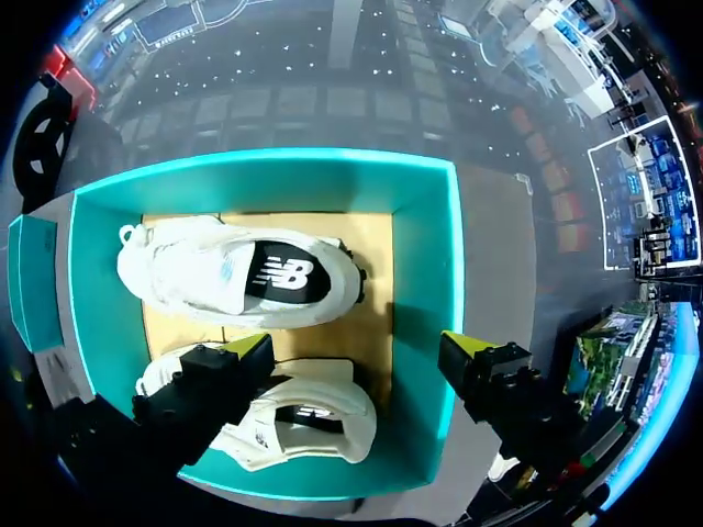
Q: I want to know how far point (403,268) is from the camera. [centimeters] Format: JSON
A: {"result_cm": 24.2}
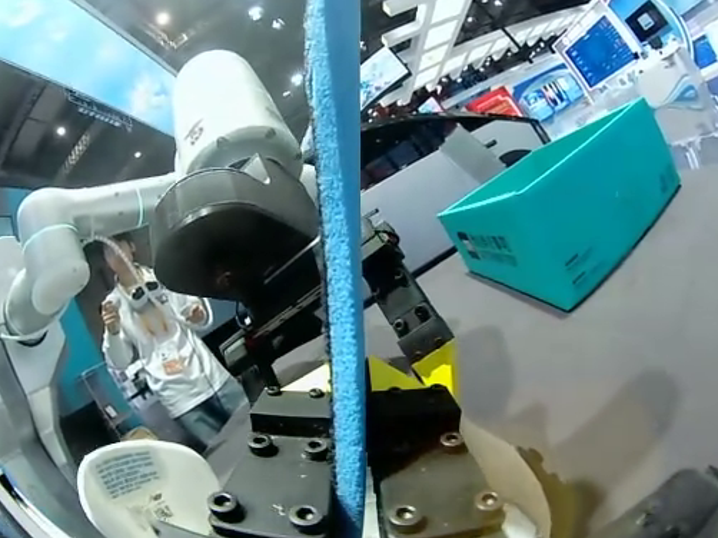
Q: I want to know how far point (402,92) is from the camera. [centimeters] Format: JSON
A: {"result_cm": 624.5}
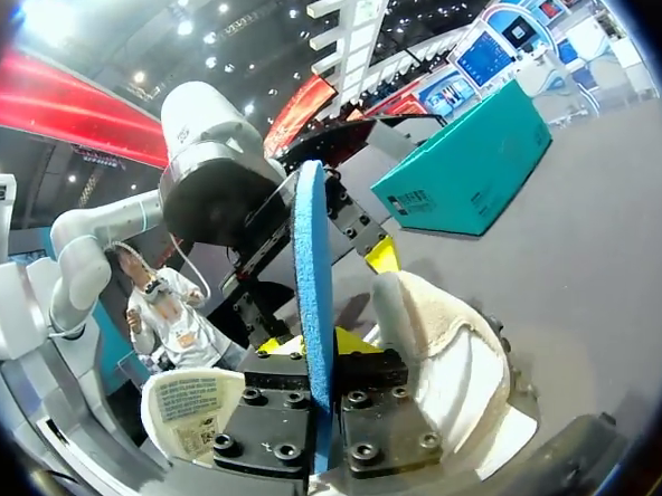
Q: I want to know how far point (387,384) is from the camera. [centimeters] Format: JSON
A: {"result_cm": 7.1}
